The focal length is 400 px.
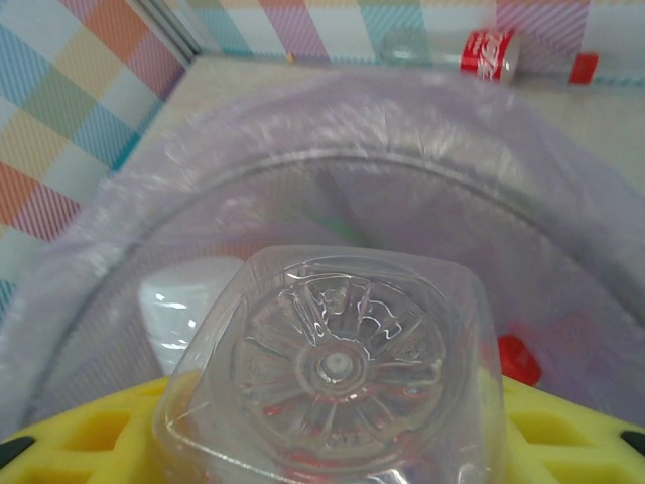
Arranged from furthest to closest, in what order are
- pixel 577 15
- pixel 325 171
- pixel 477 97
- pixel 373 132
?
pixel 577 15 > pixel 325 171 > pixel 373 132 > pixel 477 97

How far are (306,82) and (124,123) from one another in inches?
28.88

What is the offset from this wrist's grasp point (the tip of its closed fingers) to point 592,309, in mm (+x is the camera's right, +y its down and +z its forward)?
(83, -15, 28)

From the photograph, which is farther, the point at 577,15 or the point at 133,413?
the point at 577,15

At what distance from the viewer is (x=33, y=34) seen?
606 millimetres

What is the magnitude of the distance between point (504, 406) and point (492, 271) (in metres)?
0.10

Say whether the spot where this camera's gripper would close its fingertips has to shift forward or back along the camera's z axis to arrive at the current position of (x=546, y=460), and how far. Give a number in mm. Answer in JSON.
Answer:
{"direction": "back", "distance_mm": 37}

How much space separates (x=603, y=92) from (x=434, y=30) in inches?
8.00

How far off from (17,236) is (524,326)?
2.567ft

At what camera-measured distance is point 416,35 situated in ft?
1.68

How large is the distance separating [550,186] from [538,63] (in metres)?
0.44

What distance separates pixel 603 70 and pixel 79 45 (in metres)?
0.76

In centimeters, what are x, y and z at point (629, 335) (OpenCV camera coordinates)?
(8.7, 2.6, 10.9)

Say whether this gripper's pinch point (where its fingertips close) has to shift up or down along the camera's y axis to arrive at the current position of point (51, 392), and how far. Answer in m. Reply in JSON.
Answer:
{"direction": "down", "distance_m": 0.034}

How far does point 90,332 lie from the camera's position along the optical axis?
19.2 centimetres

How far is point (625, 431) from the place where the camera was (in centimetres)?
6.2

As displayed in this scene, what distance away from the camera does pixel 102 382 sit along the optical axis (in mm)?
202

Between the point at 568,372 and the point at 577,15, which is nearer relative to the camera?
the point at 568,372

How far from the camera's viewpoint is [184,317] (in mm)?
182

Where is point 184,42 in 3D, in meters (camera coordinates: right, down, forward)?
(-0.264, -0.399, 0.782)

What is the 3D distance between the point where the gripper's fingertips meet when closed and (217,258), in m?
0.13

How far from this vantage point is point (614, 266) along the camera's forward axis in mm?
107

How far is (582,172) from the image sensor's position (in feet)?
0.36

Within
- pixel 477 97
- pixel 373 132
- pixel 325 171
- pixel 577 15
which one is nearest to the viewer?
pixel 477 97

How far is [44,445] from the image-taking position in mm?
62

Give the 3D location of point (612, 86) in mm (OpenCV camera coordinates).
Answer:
(319, -170, 424)

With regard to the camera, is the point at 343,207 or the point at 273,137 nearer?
the point at 273,137
